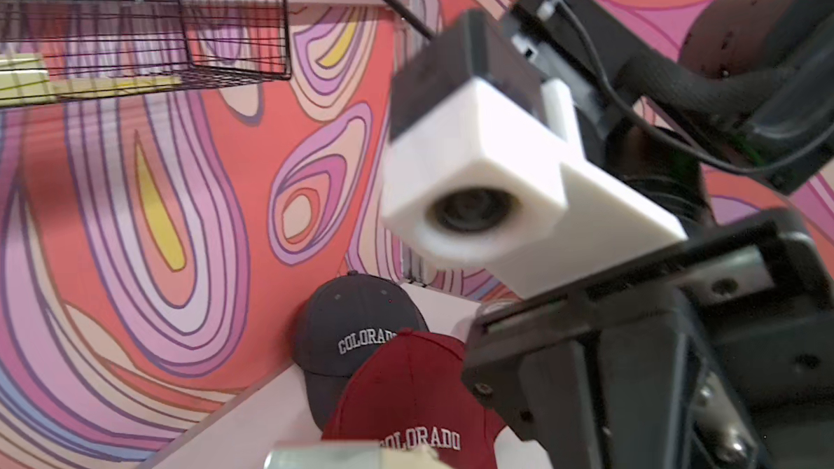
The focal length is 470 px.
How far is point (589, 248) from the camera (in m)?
0.133
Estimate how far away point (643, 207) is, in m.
0.121
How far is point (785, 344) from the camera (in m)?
0.121
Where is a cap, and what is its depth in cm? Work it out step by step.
Location: (357, 311)
Edge pixels: (304, 373), (397, 284)
Apparent span = sqrt((397 - 304)**2 + (373 - 284)**2) = 129 px
True span ~ 16.6 cm
Depth = focal length * true span / apparent span = 470 * 16.6 / 129 = 60.5 cm
